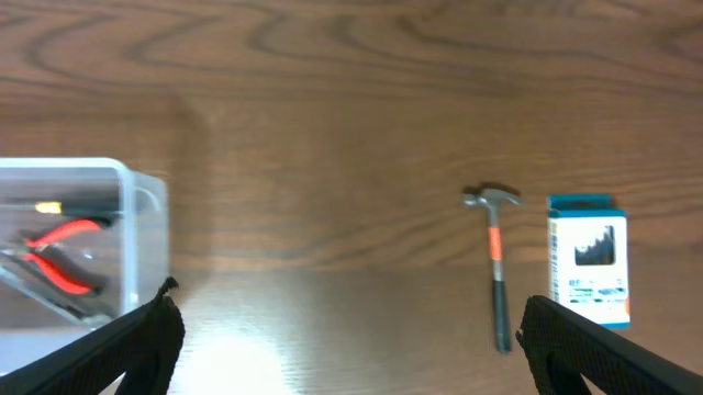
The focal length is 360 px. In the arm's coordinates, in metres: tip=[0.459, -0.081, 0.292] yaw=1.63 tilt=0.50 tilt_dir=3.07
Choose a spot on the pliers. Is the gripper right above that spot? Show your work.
Pliers: pixel (28, 251)
Where the gripper would land: (331, 245)
Offset right in the picture ~ -0.326 m
Offset up in the picture ~ -0.008 m
Picture right, in the arm's axes = (cos(yaw), sin(yaw)) = (cos(1.63), sin(1.63)) = (-0.059, 0.998)
Picture up, in the arm's axes = (-sin(yaw), cos(yaw)) = (-0.998, -0.059)
Move = offset right * picture right + offset up * picture up = -0.326 * (-0.059, 0.998) + (-0.008) * (-0.998, -0.059) = (0.027, -0.325) m
Target = tip + move = (0.459, -0.081) + (0.027, -0.325) = (0.486, -0.406) m
Length of the move = sqrt(0.027**2 + (-0.325)**2) = 0.326 m
Lined up (within 0.02 m)? 0.326 >= 0.02, so no
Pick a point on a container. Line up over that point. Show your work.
Container: pixel (127, 275)
Where the gripper would land: (331, 245)
Offset right in the picture ~ -0.167 m
Offset up in the picture ~ -0.018 m
Picture right, in the arm's axes = (cos(yaw), sin(yaw)) = (cos(1.63), sin(1.63)) = (-0.059, 0.998)
Picture up, in the arm's axes = (-sin(yaw), cos(yaw)) = (-0.998, -0.059)
Move = offset right * picture right + offset up * picture up = -0.167 * (-0.059, 0.998) + (-0.018) * (-0.998, -0.059) = (0.028, -0.166) m
Target = tip + move = (0.459, -0.081) + (0.028, -0.166) = (0.487, -0.247) m
Length of the move = sqrt(0.028**2 + (-0.166)**2) = 0.168 m
Lined up before moving (within 0.02 m)? 0.168 >= 0.02, so no
